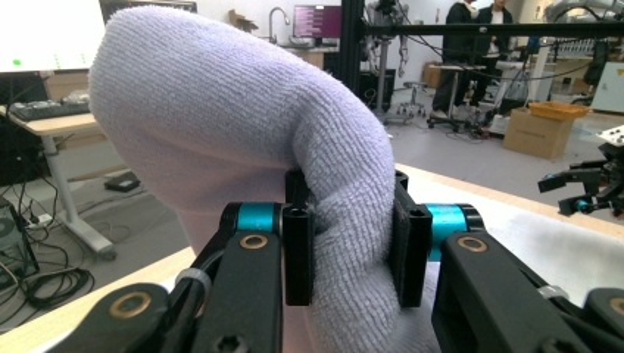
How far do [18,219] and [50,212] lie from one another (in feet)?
1.911

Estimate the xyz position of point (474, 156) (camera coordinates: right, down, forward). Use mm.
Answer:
(1428, -174, 2802)

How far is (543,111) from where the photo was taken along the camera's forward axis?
265.4 cm

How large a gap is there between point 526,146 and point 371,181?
11.018 ft

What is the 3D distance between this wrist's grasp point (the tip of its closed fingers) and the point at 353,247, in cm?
3.6

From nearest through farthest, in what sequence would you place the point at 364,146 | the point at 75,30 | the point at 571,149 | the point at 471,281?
the point at 471,281 → the point at 364,146 → the point at 75,30 → the point at 571,149

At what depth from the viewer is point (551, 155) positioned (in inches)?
106.60

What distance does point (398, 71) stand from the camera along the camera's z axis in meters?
4.099

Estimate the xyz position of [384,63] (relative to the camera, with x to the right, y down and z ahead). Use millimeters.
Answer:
(858, -1332, 3775)

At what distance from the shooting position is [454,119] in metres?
3.605

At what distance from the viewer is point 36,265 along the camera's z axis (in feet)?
4.333

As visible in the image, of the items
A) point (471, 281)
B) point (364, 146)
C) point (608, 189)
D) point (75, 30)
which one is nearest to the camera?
point (471, 281)

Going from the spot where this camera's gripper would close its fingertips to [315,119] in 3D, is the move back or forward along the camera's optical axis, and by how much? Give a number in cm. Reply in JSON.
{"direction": "back", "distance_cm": 2.7}

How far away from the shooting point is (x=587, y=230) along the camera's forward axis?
1.869 ft

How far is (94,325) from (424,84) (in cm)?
467.6

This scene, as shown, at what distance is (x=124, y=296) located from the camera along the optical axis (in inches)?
2.21

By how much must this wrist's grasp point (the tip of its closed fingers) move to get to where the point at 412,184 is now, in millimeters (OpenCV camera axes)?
(221, 11, 621)

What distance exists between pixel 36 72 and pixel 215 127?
5.908 feet

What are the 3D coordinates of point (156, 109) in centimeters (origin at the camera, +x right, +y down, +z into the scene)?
(-4.5, -1.9, 9.3)

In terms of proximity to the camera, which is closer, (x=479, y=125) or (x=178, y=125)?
(x=178, y=125)

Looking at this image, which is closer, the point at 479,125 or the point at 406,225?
the point at 406,225

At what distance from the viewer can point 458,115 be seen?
3760mm

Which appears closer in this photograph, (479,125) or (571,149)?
(571,149)

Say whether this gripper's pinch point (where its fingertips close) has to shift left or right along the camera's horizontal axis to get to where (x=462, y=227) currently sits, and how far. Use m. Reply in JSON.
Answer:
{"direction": "right", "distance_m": 0.029}

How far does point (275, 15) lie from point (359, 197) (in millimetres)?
3922

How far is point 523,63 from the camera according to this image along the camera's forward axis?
3433 mm
